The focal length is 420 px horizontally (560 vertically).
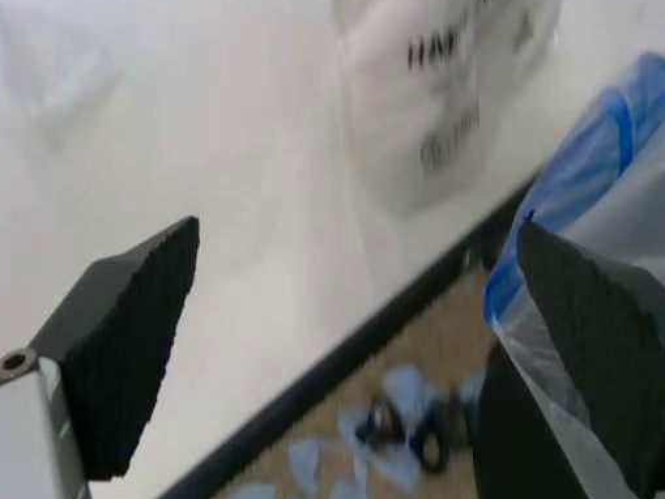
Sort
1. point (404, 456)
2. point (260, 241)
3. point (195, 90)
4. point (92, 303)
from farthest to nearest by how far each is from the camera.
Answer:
point (404, 456), point (260, 241), point (195, 90), point (92, 303)

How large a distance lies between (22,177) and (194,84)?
0.384 feet

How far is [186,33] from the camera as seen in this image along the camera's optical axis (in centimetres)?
27.8

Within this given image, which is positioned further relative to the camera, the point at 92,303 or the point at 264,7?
the point at 264,7

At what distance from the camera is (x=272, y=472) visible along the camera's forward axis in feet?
1.635

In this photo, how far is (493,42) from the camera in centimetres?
42.2

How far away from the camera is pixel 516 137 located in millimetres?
560

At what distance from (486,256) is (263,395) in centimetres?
32.9

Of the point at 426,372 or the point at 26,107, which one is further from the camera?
the point at 426,372

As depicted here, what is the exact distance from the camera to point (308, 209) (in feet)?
1.324

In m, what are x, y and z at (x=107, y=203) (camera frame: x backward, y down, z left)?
(-0.298, -0.025, 0.161)

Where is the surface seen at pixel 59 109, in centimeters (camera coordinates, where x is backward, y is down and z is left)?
(-25.6, -6.6, 17.0)

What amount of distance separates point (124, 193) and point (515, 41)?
399mm

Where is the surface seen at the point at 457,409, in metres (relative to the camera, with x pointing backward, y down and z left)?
(-0.500, 0.139, -0.145)

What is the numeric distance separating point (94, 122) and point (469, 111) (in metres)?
0.299

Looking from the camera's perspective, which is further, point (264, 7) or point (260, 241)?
point (260, 241)

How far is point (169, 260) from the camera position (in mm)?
109

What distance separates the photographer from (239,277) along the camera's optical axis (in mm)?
393

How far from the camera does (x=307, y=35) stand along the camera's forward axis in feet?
1.073

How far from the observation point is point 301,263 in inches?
16.91

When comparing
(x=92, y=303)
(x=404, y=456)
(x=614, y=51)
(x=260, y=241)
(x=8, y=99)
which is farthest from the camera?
(x=614, y=51)

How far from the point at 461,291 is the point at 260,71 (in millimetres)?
384

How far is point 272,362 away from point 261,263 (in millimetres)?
109
